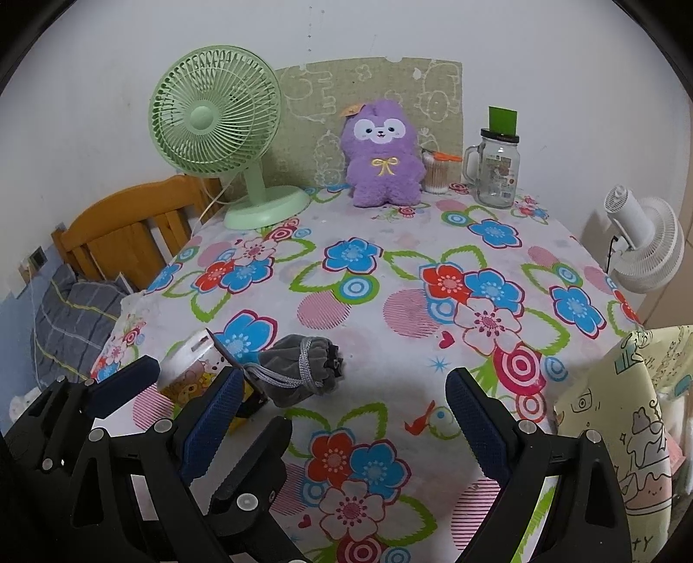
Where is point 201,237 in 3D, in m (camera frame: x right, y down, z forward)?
(-0.267, -0.112, 0.441)

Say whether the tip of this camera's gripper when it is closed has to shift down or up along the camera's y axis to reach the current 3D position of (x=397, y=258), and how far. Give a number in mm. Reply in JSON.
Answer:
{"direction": "up", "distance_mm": 83}

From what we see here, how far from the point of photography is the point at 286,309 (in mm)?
269

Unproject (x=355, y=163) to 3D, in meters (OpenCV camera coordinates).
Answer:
(0.019, -0.227, 0.415)

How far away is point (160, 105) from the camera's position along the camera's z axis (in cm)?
24.4

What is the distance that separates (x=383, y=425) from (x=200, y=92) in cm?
42.9

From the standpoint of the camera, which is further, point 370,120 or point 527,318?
point 370,120

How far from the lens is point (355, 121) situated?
16.00 inches

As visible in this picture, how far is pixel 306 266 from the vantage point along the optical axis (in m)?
0.325

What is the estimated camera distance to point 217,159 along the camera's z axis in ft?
1.058

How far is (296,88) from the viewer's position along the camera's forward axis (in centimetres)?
41.1

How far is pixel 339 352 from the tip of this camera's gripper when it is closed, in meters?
0.094

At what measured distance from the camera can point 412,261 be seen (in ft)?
1.005

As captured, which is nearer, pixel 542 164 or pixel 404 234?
pixel 404 234

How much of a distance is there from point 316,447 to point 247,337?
0.130 meters

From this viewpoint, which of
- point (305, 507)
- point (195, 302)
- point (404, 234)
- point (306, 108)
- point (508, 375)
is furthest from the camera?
point (306, 108)

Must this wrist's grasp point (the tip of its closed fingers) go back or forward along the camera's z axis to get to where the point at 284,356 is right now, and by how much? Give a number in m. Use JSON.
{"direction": "forward", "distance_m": 0.058}

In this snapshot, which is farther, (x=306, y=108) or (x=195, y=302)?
(x=306, y=108)

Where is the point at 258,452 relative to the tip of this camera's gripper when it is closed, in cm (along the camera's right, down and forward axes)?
(-3.1, 1.9, -5.0)

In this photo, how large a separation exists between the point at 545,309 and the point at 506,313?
0.052 meters

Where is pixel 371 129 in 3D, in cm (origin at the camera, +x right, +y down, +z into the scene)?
(4.8, -29.0, 39.5)

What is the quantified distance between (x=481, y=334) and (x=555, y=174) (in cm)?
57.2

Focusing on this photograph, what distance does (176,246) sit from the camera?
2.106 ft

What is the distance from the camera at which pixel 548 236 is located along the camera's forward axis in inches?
12.96

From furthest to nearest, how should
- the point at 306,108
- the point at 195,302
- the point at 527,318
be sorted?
the point at 306,108 > the point at 195,302 > the point at 527,318

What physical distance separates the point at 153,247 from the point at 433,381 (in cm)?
83.8

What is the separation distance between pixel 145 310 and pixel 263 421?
10.13 inches
